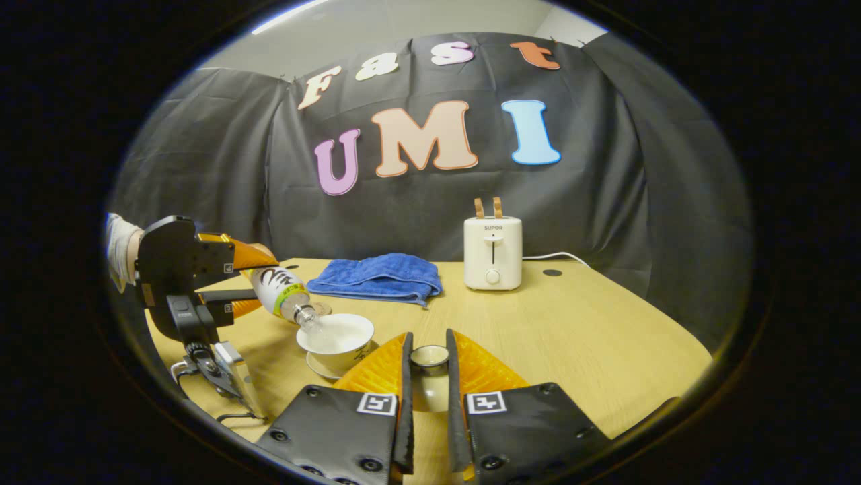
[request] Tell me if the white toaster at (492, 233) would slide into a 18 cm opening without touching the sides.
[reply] yep
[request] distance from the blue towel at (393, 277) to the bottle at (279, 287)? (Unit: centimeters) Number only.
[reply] 28.1
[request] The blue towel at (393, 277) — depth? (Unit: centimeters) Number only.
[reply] 45.8
